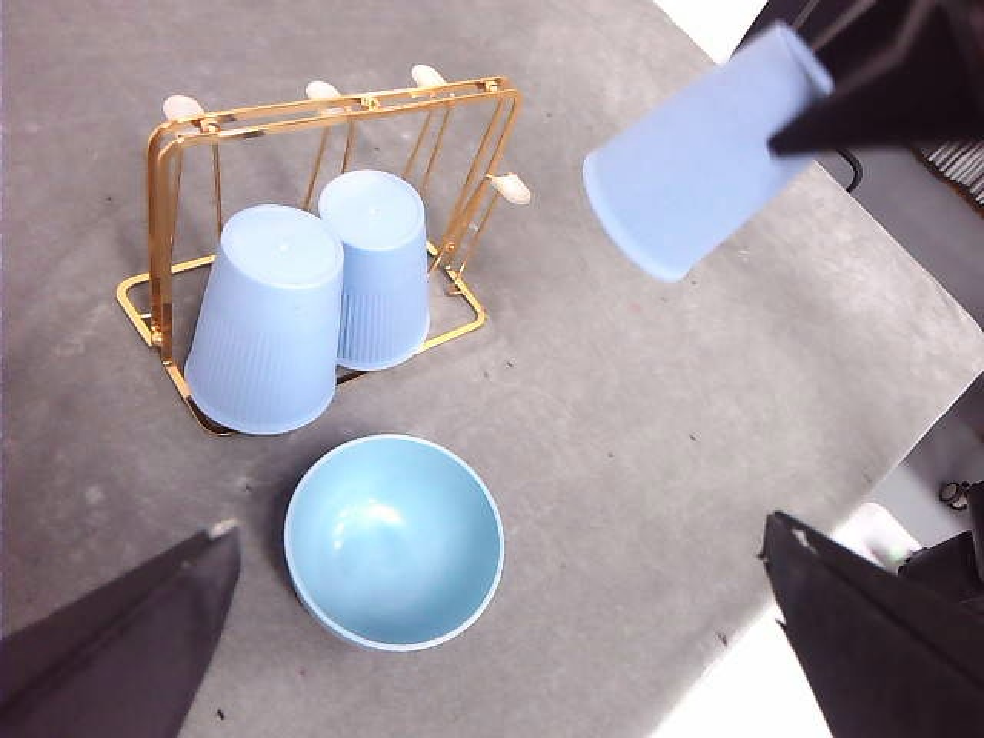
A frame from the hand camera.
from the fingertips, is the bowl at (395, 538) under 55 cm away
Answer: Yes.
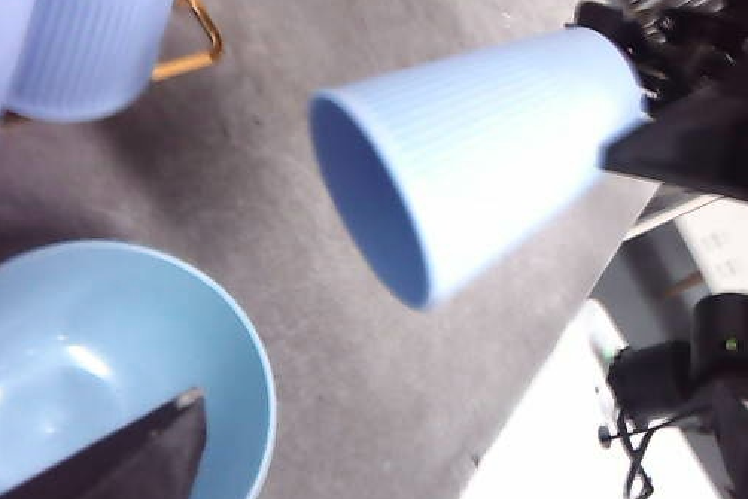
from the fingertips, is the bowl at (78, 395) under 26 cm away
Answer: Yes.
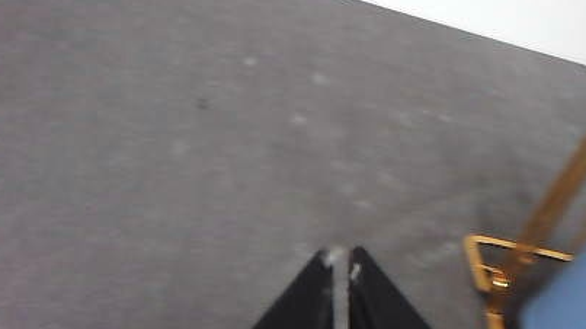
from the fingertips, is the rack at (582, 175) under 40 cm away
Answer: Yes.
